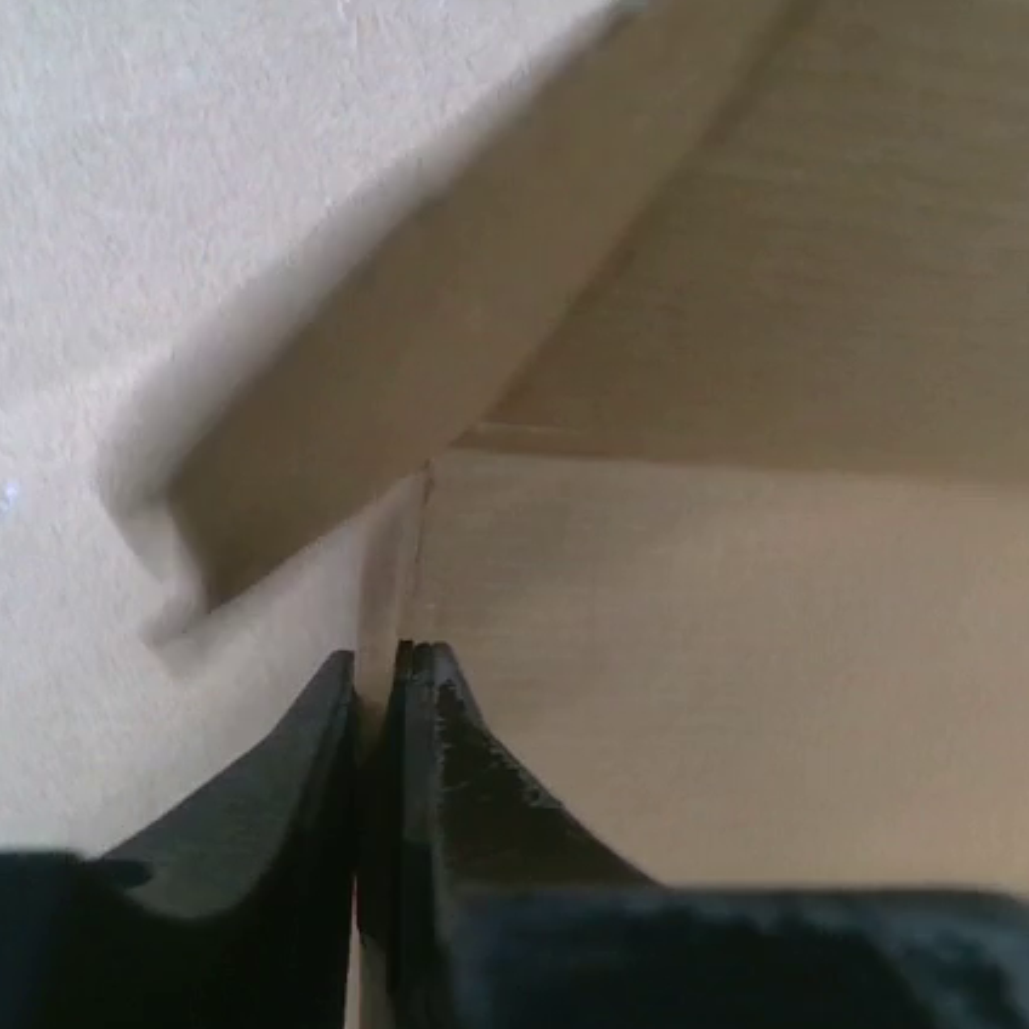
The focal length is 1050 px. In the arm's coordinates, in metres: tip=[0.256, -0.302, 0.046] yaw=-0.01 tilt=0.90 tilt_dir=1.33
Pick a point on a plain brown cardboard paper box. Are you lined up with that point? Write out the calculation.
Plain brown cardboard paper box: pixel (901, 338)
Going straight down, the gripper lands at: (350, 632)
Gap right in the picture: about 0.095 m
Gap up in the picture: about 0.052 m
Picture right, in the arm's axes = (cos(yaw), sin(yaw)) = (cos(-0.01), sin(-0.01)) = (1.000, -0.010)
Picture up, in the arm's axes = (-sin(yaw), cos(yaw)) = (0.010, 1.000)
Move = gap right * picture right + gap up * picture up = 0.095 * (1.000, -0.010) + 0.052 * (0.010, 1.000) = (0.096, 0.051) m
New position = tip + move = (0.256, -0.302) + (0.096, 0.051) = (0.352, -0.251) m
Length of the move = sqrt(0.096^2 + 0.051^2) = 0.109 m
Lined up (within 0.02 m)? 0.109 >= 0.02, so no
